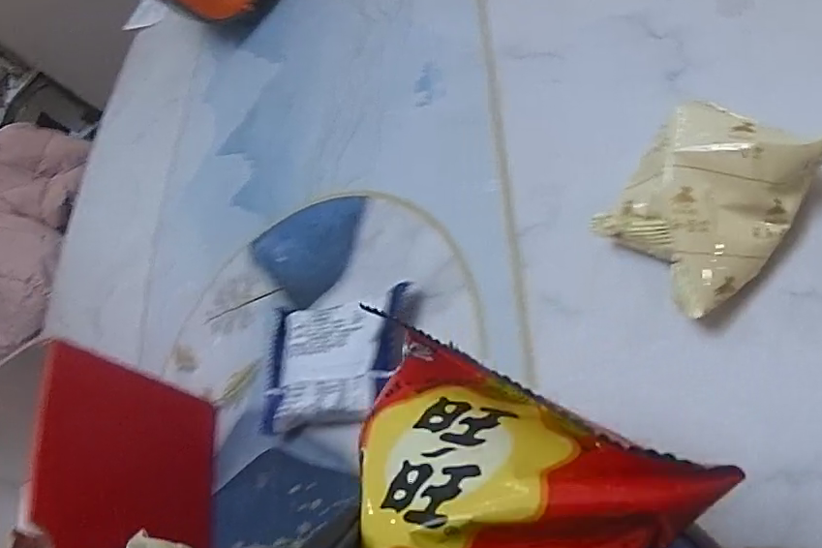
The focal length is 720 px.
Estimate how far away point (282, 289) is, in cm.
38.5
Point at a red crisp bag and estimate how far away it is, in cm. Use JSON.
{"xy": [509, 521], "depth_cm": 11.9}
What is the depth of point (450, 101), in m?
0.371
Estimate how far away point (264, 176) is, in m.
0.439
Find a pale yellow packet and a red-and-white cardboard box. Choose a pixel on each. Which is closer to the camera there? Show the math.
Pale yellow packet: pixel (709, 201), depth ≈ 23.9 cm
Red-and-white cardboard box: pixel (74, 446), depth ≈ 28.7 cm
Depths: 23.9 < 28.7
Answer: pale yellow packet
